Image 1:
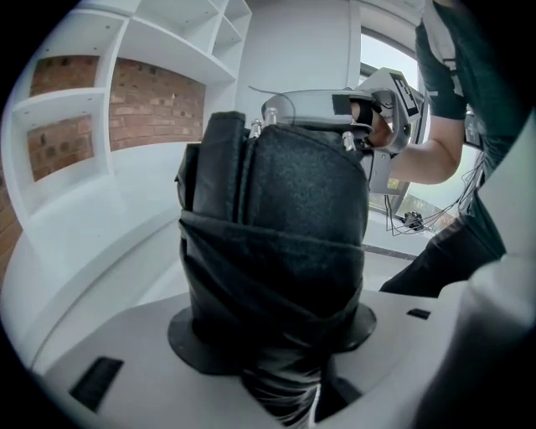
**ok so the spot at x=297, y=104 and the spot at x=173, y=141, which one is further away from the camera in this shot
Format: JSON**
{"value": "spot at x=173, y=141"}

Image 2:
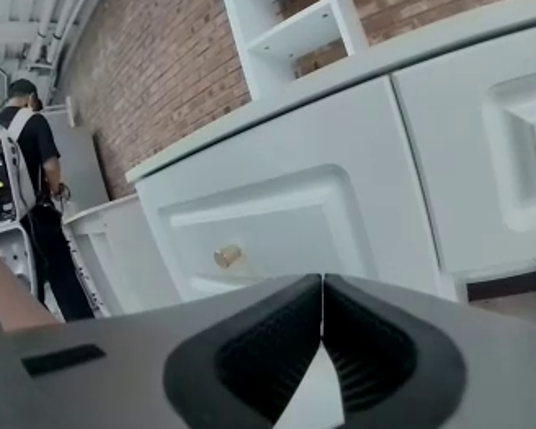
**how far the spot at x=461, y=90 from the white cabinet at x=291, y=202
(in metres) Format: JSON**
{"value_m": 0.153}

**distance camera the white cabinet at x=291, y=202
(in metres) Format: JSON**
{"value_m": 0.210}

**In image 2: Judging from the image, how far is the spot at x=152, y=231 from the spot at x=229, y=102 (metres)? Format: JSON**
{"value_m": 0.830}

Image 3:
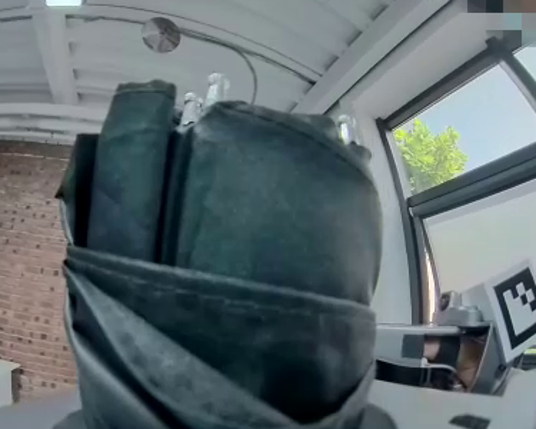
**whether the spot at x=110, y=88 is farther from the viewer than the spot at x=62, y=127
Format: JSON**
{"value": true}

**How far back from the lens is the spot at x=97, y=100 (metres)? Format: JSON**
{"value_m": 1.411}

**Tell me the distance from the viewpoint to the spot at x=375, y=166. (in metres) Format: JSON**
{"value_m": 1.233}

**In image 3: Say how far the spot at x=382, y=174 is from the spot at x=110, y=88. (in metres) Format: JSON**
{"value_m": 2.009}

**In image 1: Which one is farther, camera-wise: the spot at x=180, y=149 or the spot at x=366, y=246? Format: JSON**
{"value": "spot at x=366, y=246"}

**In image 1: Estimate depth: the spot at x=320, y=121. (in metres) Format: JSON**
{"value_m": 0.087}

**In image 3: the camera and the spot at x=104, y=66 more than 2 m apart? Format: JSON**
{"value": false}

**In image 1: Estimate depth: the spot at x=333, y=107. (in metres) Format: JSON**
{"value_m": 0.080}

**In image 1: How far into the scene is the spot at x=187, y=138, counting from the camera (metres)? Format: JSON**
{"value_m": 0.717}

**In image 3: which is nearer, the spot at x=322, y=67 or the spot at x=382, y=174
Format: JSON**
{"value": "spot at x=382, y=174"}

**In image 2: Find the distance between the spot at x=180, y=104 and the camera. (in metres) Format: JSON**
{"value_m": 1.235}

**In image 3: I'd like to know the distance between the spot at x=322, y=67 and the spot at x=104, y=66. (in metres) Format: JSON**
{"value_m": 1.545}

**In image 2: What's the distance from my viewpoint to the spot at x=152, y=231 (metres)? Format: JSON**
{"value_m": 0.385}

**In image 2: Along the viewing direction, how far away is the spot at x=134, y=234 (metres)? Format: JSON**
{"value_m": 0.919}

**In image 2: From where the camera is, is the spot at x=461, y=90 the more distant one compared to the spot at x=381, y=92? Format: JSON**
{"value": false}

